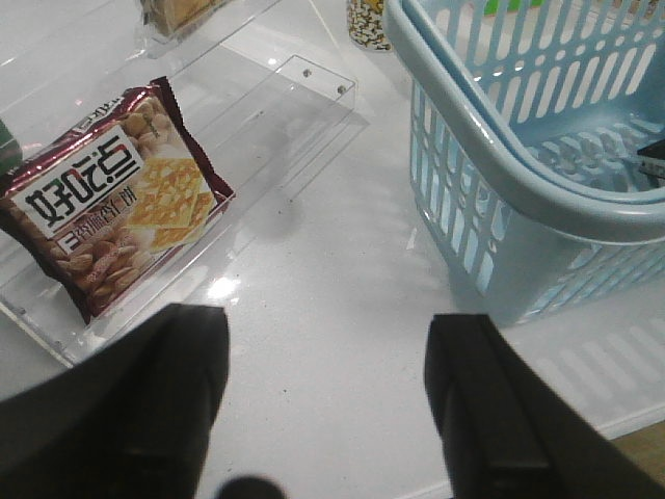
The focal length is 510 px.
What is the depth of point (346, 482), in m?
0.323
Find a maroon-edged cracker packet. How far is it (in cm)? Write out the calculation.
Location: (126, 189)
Opposite edges: (34, 256), (196, 142)
Apparent size = sqrt((196 - 34)**2 + (256 - 142)**2) = 198 px
Real size ~ 13.6 cm
Depth = focal length * real size / apparent size = 510 * 13.6 / 198 = 35.0 cm
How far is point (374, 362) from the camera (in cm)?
36.8
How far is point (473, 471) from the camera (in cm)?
7.8
